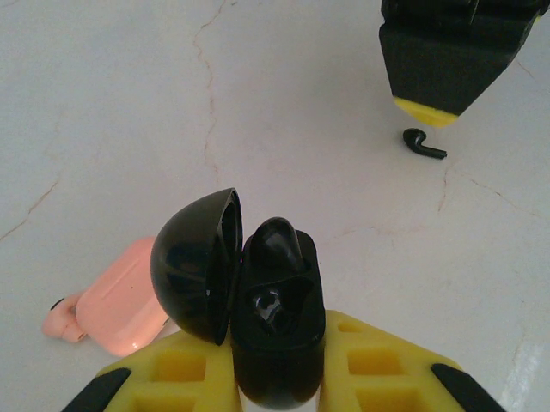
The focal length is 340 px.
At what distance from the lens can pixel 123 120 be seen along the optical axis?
0.25 metres

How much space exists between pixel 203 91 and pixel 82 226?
5.31 inches

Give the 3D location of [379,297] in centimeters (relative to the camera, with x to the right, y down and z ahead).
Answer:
(5.8, 5.2, 18.9)

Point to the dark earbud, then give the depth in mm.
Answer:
(417, 144), 235 mm

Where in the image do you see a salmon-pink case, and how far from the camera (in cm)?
[116, 305], 16.8 cm

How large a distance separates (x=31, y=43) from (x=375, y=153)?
1.030ft

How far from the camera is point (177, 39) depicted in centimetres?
30.0

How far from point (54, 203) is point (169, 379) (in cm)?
19.8

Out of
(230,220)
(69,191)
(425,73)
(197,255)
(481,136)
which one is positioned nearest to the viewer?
(197,255)

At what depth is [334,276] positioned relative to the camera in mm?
195

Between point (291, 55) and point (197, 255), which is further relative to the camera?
point (291, 55)

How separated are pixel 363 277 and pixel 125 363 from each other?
15.4 centimetres

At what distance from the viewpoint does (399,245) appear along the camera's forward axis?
0.671ft

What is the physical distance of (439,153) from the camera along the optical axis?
23.3 centimetres

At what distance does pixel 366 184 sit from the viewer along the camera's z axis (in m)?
0.23

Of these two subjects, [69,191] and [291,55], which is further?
[291,55]

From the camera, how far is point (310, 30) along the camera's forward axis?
305 mm

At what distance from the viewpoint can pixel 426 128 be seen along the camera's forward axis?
24.8cm

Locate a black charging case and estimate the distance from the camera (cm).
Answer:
(275, 326), 7.1 cm

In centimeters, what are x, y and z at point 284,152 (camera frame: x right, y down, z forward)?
(0.6, -3.7, 23.9)
